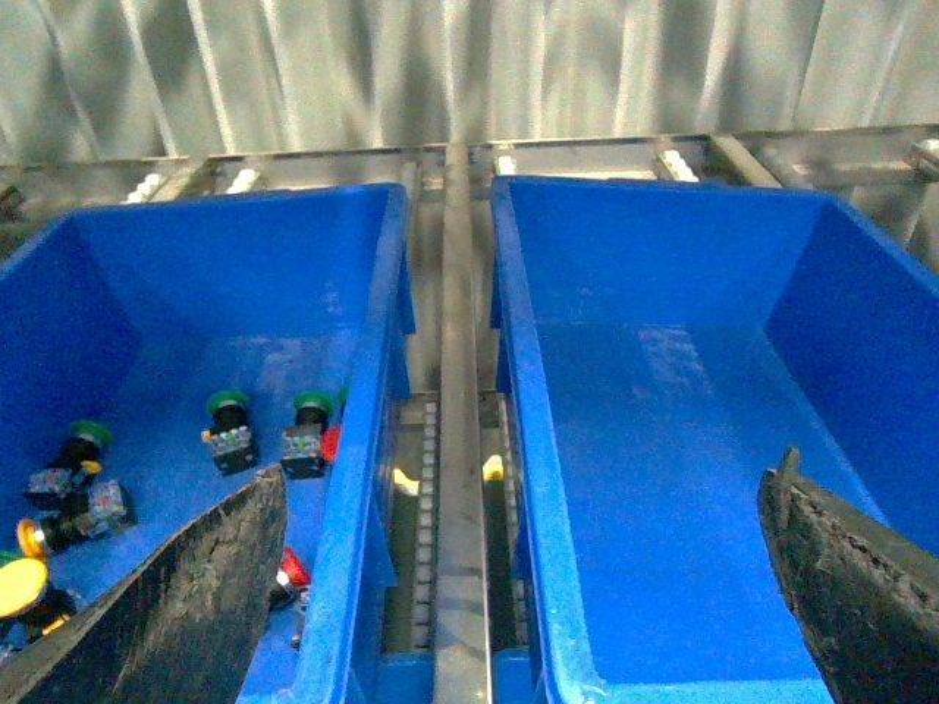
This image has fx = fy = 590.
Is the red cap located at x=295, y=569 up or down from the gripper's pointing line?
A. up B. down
B. down
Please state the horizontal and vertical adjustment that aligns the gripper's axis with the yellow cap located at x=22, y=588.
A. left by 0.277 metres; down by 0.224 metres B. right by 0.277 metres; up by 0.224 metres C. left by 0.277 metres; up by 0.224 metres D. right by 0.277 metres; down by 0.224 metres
A. left by 0.277 metres; down by 0.224 metres
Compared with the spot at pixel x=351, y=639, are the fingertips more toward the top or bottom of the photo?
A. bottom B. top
B. top
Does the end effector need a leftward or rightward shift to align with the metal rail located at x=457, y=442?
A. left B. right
A. left
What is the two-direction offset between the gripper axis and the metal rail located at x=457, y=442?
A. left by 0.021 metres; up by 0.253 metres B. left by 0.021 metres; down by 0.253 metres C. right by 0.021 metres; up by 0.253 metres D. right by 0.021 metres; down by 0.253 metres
B. left by 0.021 metres; down by 0.253 metres
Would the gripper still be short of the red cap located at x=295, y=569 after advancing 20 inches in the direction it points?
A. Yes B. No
B. No
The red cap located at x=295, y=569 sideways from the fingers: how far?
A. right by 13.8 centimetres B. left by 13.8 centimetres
B. left by 13.8 centimetres
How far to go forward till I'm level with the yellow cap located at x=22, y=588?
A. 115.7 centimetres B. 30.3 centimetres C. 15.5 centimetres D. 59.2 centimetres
C. 15.5 centimetres
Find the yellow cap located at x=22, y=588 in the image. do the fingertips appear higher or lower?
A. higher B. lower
A. higher
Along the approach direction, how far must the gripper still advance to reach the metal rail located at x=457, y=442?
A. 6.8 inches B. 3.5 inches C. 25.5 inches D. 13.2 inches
D. 13.2 inches
